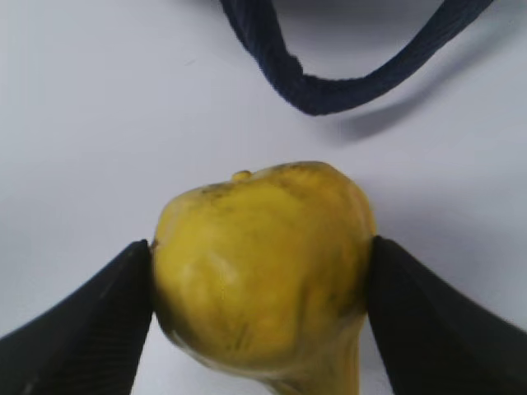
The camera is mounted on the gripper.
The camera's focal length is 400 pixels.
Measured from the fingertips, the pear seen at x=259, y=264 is 3.0 centimeters away.
